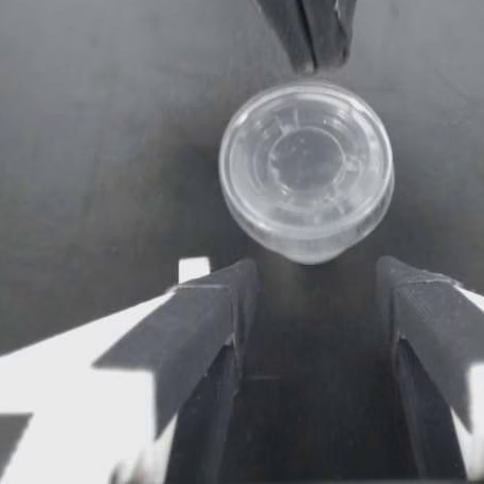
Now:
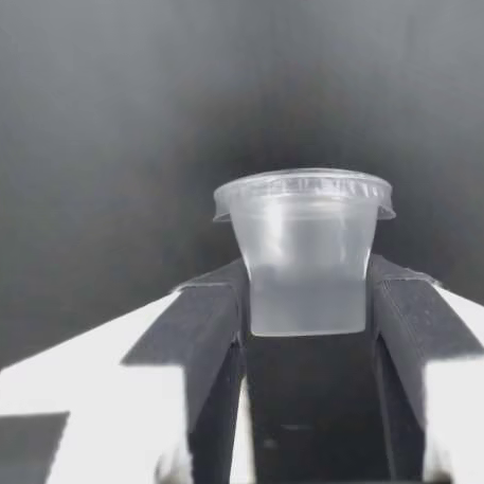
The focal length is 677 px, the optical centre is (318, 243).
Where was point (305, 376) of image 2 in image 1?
[272, 321]
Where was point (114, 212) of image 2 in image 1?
[80, 148]
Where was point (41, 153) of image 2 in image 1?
[7, 86]
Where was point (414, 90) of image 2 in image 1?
[398, 39]
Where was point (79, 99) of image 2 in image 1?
[50, 33]
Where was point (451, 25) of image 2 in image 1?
out of view
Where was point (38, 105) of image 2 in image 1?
[6, 38]
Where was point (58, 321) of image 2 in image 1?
[14, 257]
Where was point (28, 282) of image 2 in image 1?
out of view
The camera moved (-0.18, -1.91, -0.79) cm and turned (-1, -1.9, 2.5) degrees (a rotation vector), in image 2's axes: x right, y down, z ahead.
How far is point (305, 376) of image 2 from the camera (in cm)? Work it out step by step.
In image 1: (272, 321)
Lens distortion: small
Without the rotation = (272, 321) rotated by (1, 1.9, -2.5) degrees = (298, 310)
Disparity in y = 310 − 376 = -66 px
Pixels from centre = 310 − 243 = 67 px
Depth = (focal length × move down − pixels from centre × move ahead) ÷ disparity = (677 × (-1.91) − 67 × (-0.79)) ÷ (-66) = (-1293.07 − (-52.93)) ÷ (-66) = -1240.14 ÷ (-66) = 18.8 cm
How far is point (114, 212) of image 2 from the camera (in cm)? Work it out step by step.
In image 1: (80, 148)
Lens distortion: small
Without the rotation = (80, 148) rotated by (1, 1.9, -2.5) degrees = (100, 147)
Disparity in y = 147 − 212 = -65 px
Pixels from centre = 147 − 243 = -96 px
Depth = (focal length × move down − pixels from centre × move ahead) ÷ disparity = (677 × (-1.91) − (-96) × (-0.79)) ÷ (-65) = (-1293.07 − 75.84) ÷ (-65) = -1368.91 ÷ (-65) = 21.1 cm
